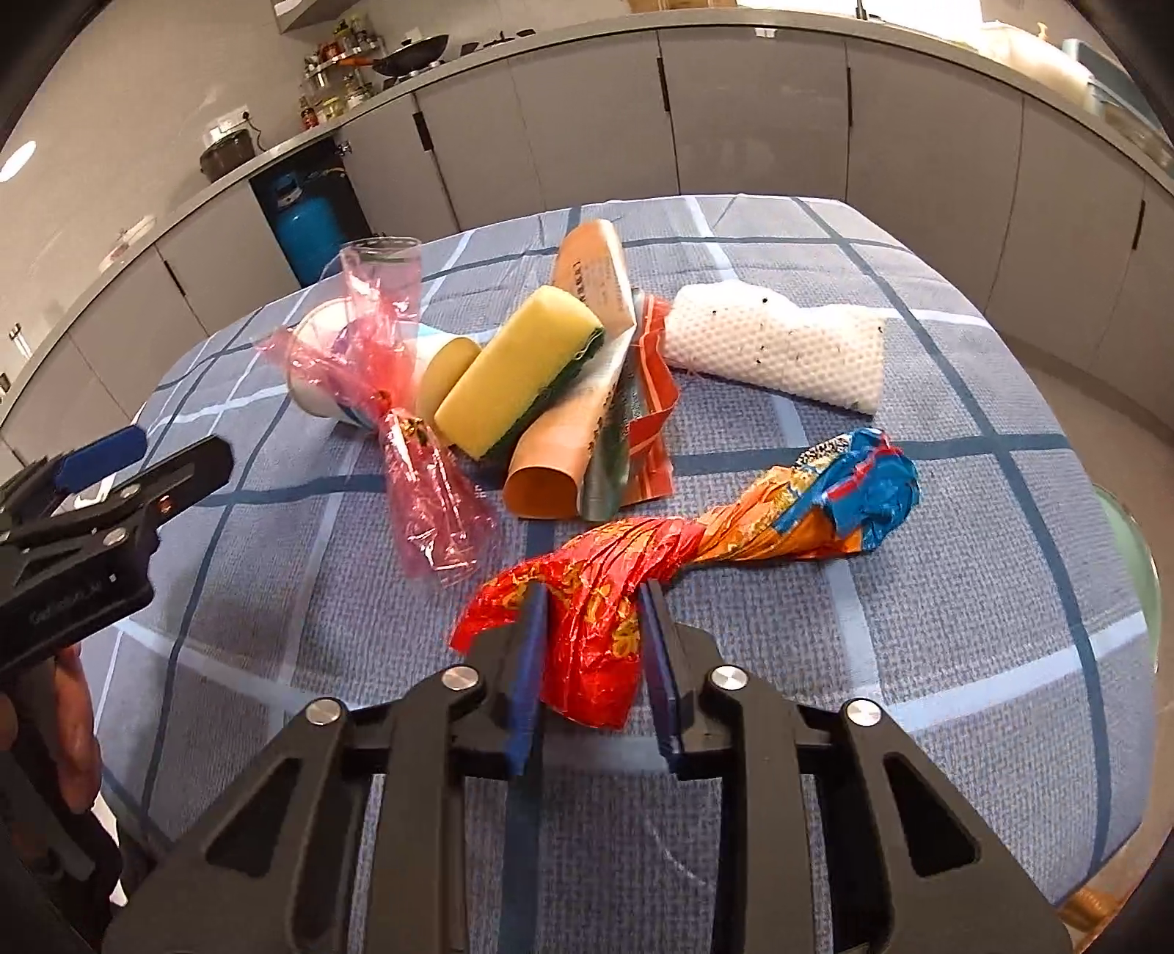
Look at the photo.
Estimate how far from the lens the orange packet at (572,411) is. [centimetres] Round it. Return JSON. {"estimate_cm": 15}
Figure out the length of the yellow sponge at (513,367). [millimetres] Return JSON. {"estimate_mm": 68}
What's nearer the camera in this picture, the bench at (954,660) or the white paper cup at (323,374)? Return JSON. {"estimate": "bench"}
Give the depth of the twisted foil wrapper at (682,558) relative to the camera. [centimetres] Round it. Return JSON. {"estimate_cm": 13}
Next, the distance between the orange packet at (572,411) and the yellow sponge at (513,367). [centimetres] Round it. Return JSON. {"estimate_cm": 3}
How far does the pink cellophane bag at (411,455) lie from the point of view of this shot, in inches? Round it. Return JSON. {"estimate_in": 6}
